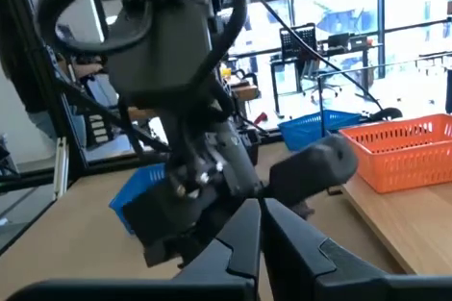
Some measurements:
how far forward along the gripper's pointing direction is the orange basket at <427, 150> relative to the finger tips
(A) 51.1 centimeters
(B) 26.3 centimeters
B
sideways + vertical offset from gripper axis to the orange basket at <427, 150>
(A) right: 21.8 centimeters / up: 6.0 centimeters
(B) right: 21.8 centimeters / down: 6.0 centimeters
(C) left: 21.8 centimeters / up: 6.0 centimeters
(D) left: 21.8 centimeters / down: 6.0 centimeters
B
